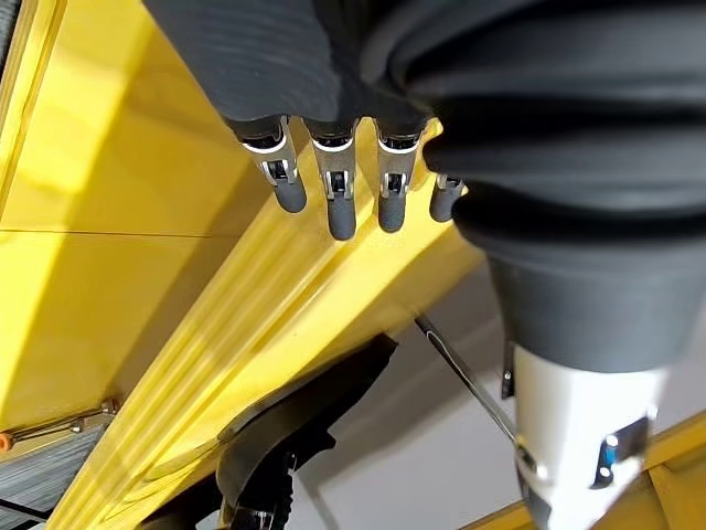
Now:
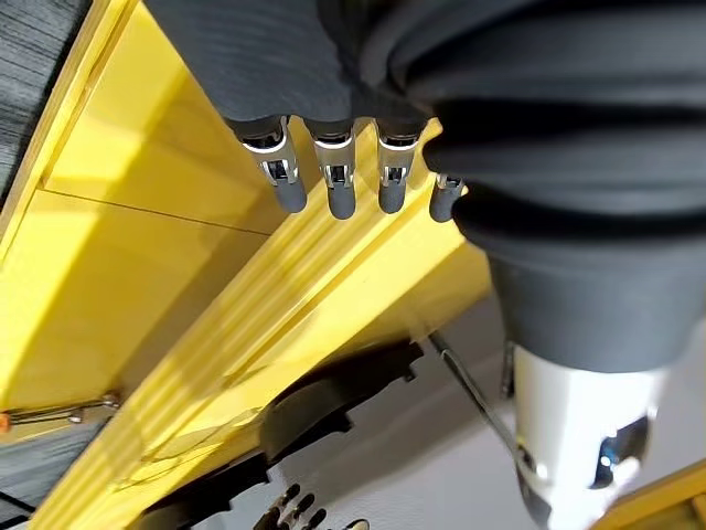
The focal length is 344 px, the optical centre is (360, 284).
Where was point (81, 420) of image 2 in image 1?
[81, 429]
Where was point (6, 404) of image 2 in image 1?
[4, 424]
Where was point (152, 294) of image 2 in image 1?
[131, 307]
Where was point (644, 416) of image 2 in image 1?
on the gripper
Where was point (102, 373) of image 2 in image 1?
[94, 384]
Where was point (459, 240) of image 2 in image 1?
[399, 265]
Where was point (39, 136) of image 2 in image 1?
out of view
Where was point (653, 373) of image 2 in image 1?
on the gripper
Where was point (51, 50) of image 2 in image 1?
out of view
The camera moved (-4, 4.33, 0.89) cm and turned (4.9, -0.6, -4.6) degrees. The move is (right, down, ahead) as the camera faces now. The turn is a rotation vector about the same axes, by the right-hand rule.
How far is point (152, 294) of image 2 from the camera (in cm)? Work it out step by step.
Match in image 1: (131, 307)
Lens distortion: small
With the camera's turn undone = (131, 307) rotated by (-4.9, 0.6, 4.6) degrees = (132, 318)
Parallax in y = 318 - 294 = 24 px
Pixels from centre = 318 - 284 = 34 px
Depth = (focal length · move down - pixels from centre · move ahead) / parallax = (344 · 4.33 - 34 · 0.89) / 24 = (1489.52 - 30.26) / 24 = 1459.26 / 24 = 60.8 cm
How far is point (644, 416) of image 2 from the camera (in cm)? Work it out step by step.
Match in image 1: it moves with the camera, so can't triangulate
Estimated depth ≈ 6.9 cm
